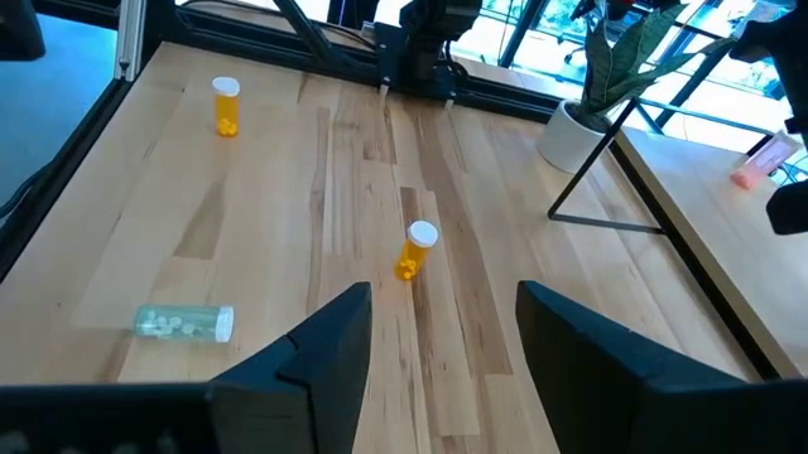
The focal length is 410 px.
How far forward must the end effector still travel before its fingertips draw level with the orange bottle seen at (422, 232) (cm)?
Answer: 24.5cm
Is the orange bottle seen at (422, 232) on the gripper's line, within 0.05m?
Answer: no
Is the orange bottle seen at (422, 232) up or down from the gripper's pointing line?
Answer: down
